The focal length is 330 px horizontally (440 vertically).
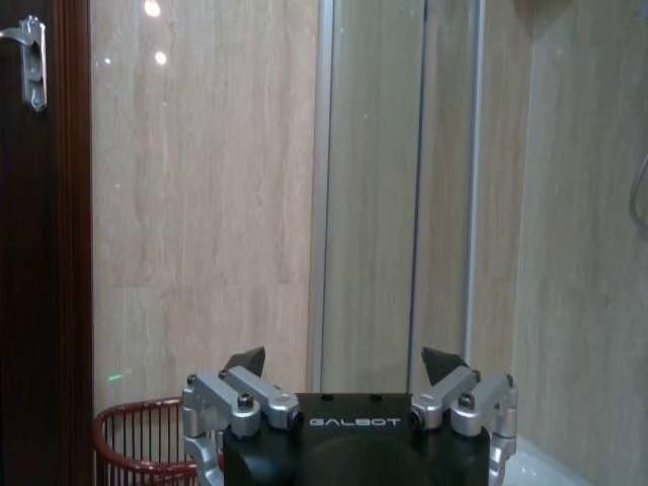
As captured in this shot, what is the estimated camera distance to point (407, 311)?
597 mm

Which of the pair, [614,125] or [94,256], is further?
[614,125]

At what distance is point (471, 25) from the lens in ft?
1.678

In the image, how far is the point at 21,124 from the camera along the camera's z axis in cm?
72.3

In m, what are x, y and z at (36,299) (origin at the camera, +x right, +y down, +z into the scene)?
(-0.671, 0.088, 0.755)

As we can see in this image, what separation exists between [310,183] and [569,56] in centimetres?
96.2

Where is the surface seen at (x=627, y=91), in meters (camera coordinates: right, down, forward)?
(0.879, -0.346, 0.989)

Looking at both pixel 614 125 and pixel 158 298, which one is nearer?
pixel 158 298

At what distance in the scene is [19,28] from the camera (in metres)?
0.704

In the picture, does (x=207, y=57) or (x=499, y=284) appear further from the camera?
(x=499, y=284)

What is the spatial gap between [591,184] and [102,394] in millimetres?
1433

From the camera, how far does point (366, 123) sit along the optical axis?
73.3cm

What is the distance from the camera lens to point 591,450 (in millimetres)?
1034

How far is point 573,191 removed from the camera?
1099mm

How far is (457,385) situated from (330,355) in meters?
0.725

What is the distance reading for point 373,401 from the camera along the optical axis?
5.95 inches

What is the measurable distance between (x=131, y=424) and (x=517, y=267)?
1.295 metres
